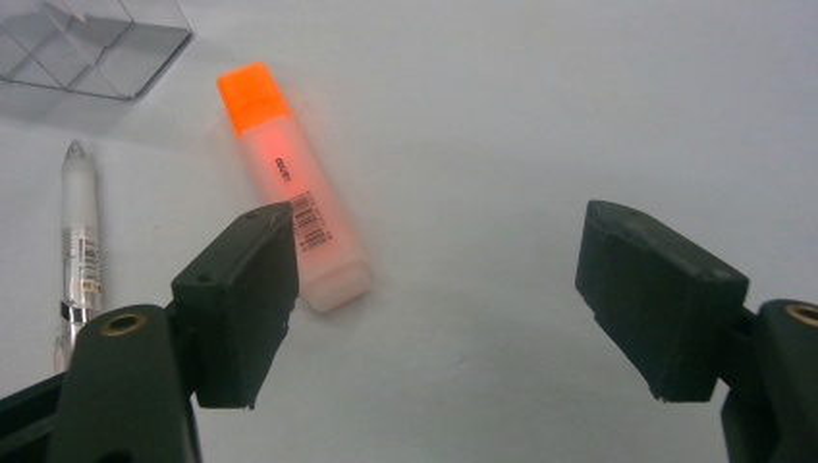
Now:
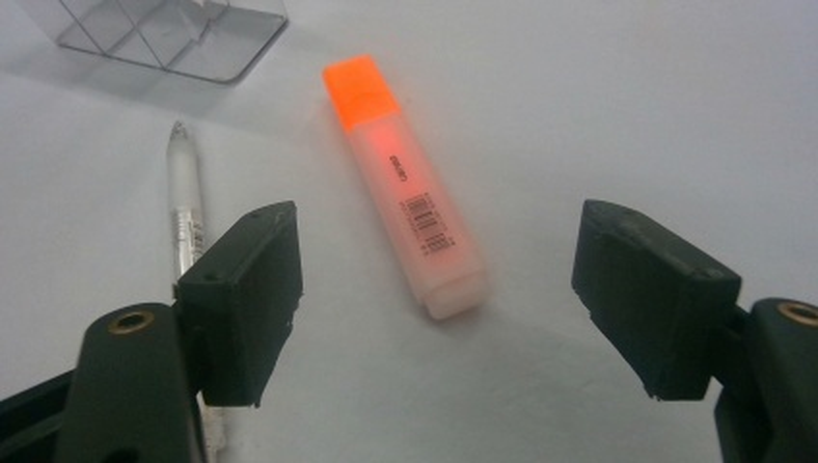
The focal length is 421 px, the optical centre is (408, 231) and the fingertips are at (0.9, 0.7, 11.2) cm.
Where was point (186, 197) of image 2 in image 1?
[80, 215]
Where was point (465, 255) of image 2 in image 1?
[343, 248]
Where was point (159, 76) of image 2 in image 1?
[61, 96]
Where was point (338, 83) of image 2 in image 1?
[231, 92]
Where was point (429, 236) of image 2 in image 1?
[308, 232]
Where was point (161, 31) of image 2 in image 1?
[61, 54]
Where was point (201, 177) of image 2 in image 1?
[98, 194]
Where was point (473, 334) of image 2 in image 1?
[357, 324]
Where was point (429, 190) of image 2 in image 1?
[312, 188]
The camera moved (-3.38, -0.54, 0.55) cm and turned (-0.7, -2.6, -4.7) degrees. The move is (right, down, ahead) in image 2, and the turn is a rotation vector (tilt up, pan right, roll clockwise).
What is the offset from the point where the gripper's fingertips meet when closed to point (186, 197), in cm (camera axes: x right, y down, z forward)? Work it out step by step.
In image 1: (80, 215)
Lens distortion: small
Corrected for the turn = (80, 215) rotated by (0.7, 2.6, 4.7) degrees = (112, 185)
Disparity in x = 112 - 186 = -74 px
Pixels from centre = 112 - 408 = -296 px
Depth = (focal length · move right - pixels from centre · move ahead) / disparity = (421 · (-3.38) - (-296) · 0.55) / (-74) = (-1422.98 - (-162.8)) / (-74) = -1260.18 / (-74) = 17.0 cm
Right of the camera = (x - centre x) · depth / focal length = (186 - 408) · 17.0 / 421 = -9.0 cm
Down from the camera = (y - centre y) · depth / focal length = (197 - 231) · 17.0 / 421 = -1.4 cm
From the fingertips = (right, down, depth) - fingertips = (-9.0, -1.4, 17.0) - (0.9, 0.7, 11.2) = (-9.9, -2.1, 5.8) cm
Between the fingers? no
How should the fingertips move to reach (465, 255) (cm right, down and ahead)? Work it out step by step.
In image 1: (343, 248)
Lens distortion: small
Corrected for the turn = (343, 248) rotated by (0.7, 2.6, 4.7) degrees = (361, 238)
Disparity in x = 361 - 465 = -104 px
Pixels from centre = 361 - 408 = -47 px
Depth = (focal length · move right - pixels from centre · move ahead) / disparity = (421 · (-3.38) - (-47) · 0.55) / (-104) = (-1422.98 - (-25.85)) / (-104) = -1397.13 / (-104) = 13.4 cm
Right of the camera = (x - centre x) · depth / focal length = (465 - 408) · 13.4 / 421 = 1.8 cm
Down from the camera = (y - centre y) · depth / focal length = (255 - 231) · 13.4 / 421 = 0.8 cm
From the fingertips = (right, down, depth) - fingertips = (1.8, 0.8, 13.4) - (0.9, 0.7, 11.2) = (0.9, 0.1, 2.2) cm
Between the fingers? no
